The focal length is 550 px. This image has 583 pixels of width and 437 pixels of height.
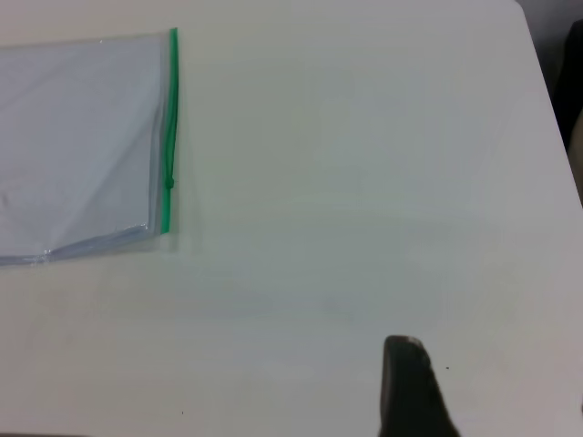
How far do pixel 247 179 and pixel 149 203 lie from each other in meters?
0.100

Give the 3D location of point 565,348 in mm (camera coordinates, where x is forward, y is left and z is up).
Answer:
(476, -237, -107)

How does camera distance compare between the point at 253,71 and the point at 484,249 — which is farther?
the point at 253,71

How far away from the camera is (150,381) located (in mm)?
467

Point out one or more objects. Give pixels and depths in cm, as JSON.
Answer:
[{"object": "bag", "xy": [73, 146], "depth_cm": 59.4}]

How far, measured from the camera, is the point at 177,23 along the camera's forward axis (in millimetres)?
685

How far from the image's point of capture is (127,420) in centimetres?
45.2

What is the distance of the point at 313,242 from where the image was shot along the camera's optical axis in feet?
1.742

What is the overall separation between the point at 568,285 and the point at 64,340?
45.1cm

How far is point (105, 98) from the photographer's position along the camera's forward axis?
0.626m

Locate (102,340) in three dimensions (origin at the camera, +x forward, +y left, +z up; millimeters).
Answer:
(486, 160, -102)

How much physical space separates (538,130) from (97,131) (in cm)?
47.1

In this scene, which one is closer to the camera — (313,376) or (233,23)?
(313,376)

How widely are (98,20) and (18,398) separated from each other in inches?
17.97

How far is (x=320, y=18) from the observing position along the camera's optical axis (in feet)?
2.249

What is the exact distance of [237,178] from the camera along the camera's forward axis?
56.9 cm

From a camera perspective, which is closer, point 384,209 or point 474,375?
point 474,375

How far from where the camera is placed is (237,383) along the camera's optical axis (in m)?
0.465
